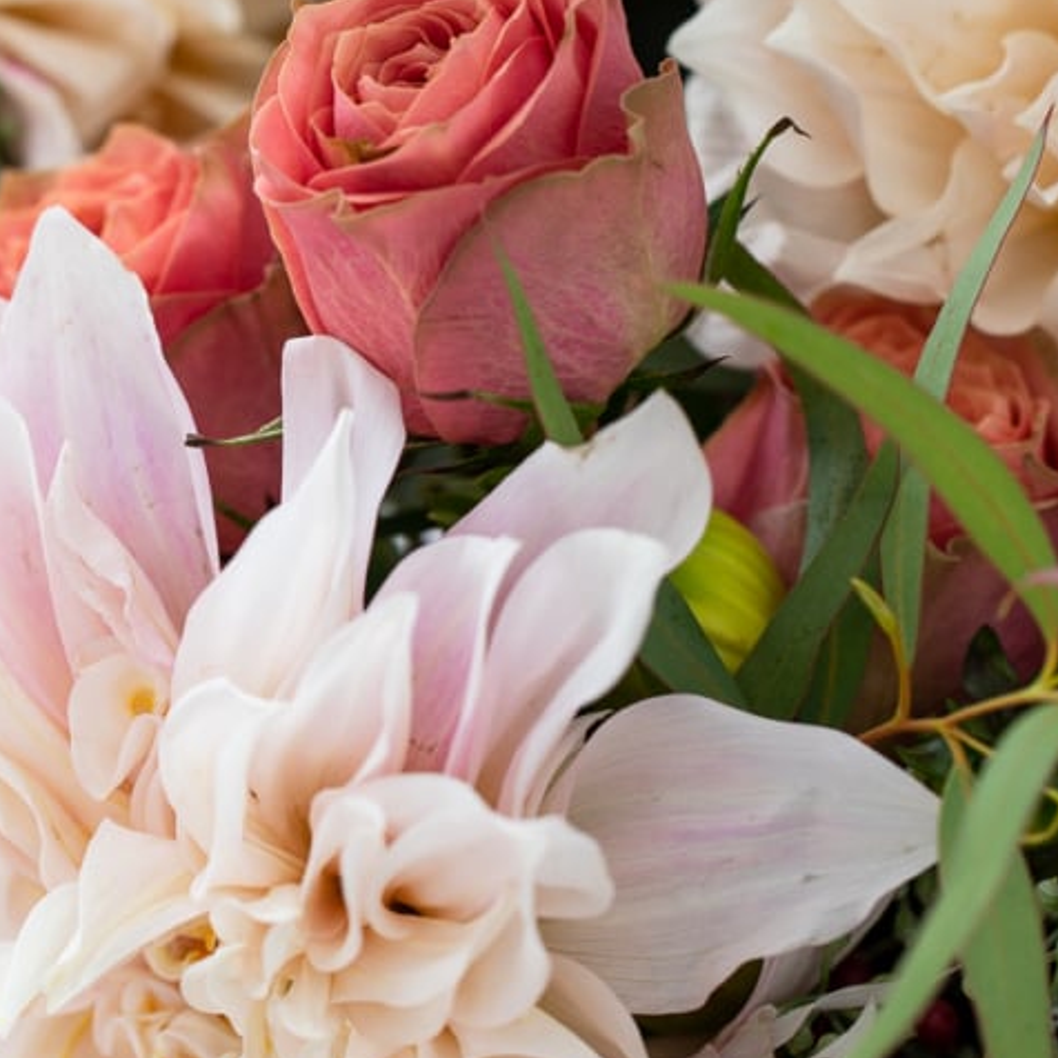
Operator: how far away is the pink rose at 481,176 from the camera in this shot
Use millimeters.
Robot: 391
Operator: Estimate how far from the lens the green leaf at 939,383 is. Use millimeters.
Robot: 394
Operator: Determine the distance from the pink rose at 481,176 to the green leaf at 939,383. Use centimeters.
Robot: 6.2
